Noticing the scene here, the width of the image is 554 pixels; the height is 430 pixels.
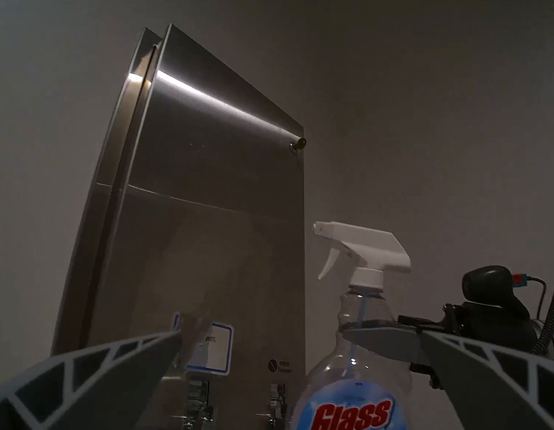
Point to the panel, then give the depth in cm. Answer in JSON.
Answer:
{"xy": [196, 229], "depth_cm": 43.8}

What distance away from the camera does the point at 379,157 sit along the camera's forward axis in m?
0.881

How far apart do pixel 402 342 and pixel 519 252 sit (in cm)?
48.1

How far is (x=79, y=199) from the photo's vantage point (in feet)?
1.306

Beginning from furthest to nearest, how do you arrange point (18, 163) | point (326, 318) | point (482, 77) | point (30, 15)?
point (482, 77) > point (326, 318) > point (30, 15) > point (18, 163)

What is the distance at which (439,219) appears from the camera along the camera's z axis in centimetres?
73.3

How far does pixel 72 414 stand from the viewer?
0.064m

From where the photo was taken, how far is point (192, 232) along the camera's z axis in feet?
1.416

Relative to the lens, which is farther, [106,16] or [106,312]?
[106,16]

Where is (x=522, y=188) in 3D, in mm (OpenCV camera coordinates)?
(476, -55, 645)

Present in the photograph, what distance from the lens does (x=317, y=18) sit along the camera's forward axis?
42.93 inches

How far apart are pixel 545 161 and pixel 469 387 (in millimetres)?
740

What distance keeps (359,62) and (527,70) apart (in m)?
0.462

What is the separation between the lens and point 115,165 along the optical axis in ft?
1.397

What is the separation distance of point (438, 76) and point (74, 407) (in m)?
0.972

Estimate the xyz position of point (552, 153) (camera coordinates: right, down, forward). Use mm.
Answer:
(532, -125, 627)

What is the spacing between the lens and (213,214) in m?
0.465

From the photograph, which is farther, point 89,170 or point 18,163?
point 89,170
